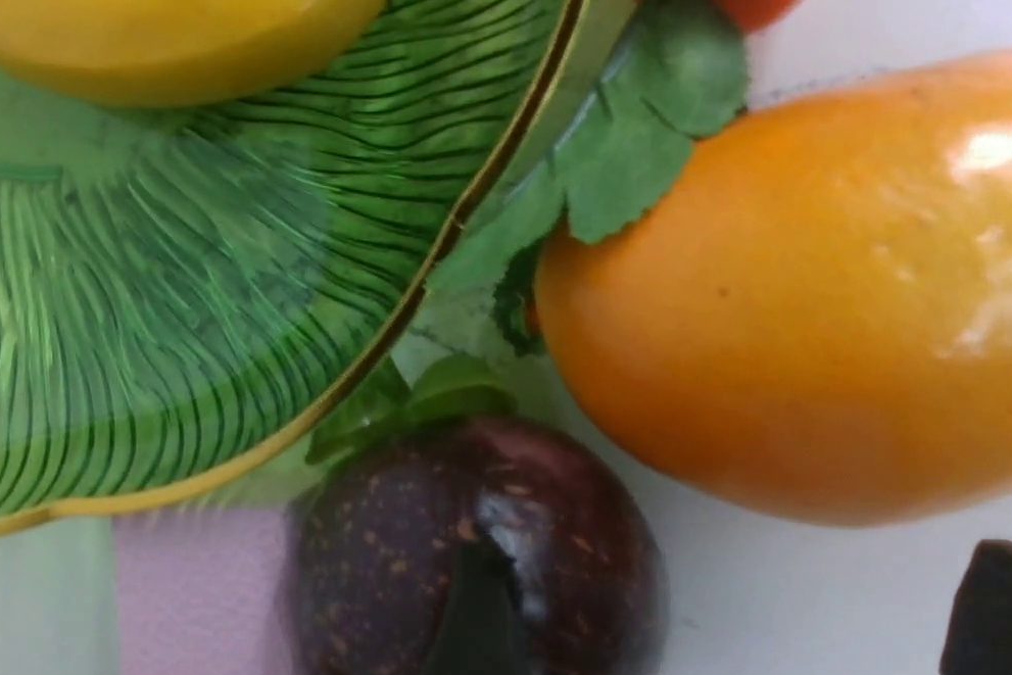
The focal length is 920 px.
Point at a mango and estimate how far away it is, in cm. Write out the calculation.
Pixel: (789, 305)
Opposite edges: (779, 105), (779, 516)
Apparent size = 516 − 105 = 411 px
Real size ≈ 5.8 cm
Depth = focal length × real size ÷ apparent size = 920 × 5.8 ÷ 411 = 13.0 cm
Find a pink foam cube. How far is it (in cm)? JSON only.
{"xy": [202, 604], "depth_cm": 17.3}
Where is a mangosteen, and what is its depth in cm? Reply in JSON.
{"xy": [389, 571], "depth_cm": 13.2}
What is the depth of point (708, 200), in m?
0.13
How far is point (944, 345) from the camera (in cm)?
11.2
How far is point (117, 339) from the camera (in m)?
0.20
